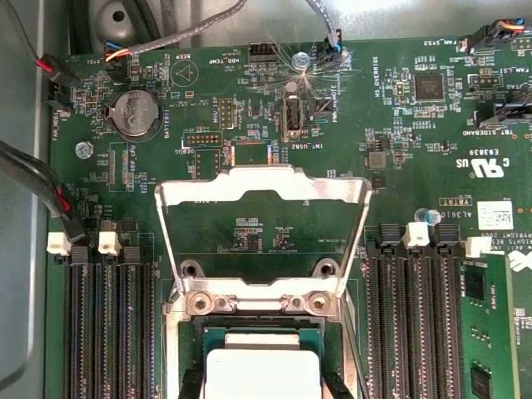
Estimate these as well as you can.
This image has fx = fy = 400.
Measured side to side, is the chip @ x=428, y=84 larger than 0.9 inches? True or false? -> false
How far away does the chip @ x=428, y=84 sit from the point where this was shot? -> 16.3 centimetres
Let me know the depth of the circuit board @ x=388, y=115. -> 16.3 centimetres
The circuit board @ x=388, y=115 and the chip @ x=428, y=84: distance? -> 2.1 centimetres
